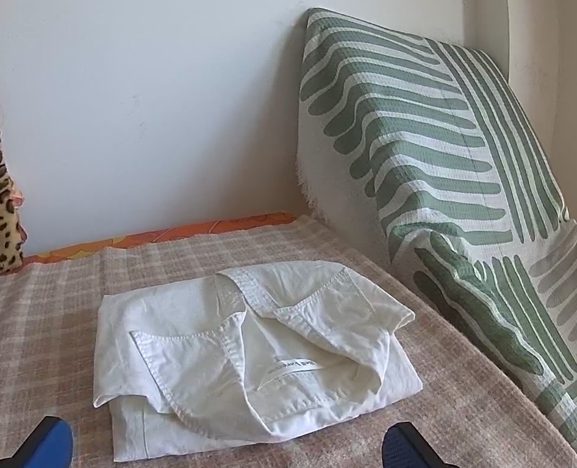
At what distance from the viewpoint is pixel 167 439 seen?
0.22 m

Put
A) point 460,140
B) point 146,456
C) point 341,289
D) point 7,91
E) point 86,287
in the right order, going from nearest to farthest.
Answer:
point 146,456 < point 341,289 < point 86,287 < point 7,91 < point 460,140

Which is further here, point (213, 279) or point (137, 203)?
point (137, 203)

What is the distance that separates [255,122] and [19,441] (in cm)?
63.7

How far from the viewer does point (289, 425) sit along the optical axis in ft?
0.75

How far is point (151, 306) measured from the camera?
33.2 cm

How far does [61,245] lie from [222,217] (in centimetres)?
31.8

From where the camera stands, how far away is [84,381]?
0.934ft

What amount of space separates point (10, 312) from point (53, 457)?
1.300 feet

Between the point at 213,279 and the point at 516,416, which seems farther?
the point at 213,279

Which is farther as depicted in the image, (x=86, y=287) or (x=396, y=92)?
(x=396, y=92)

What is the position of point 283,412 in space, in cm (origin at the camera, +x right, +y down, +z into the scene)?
(-0.1, 12.2, 24.0)

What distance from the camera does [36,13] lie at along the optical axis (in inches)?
17.65

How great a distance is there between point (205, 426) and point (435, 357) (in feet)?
0.79

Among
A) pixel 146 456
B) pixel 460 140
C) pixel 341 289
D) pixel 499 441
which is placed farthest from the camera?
pixel 460 140

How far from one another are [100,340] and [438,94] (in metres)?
0.70

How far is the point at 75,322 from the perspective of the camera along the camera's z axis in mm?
364

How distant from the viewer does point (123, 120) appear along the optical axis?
59.4 centimetres

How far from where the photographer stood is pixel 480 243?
59.4 cm

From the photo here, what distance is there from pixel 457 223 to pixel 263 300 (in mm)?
376

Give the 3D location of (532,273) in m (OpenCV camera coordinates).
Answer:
(0.485, 0.048, 0.628)

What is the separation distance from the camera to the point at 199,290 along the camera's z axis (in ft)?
1.23

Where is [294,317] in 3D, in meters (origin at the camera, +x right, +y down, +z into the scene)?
(0.006, 0.074, 0.332)
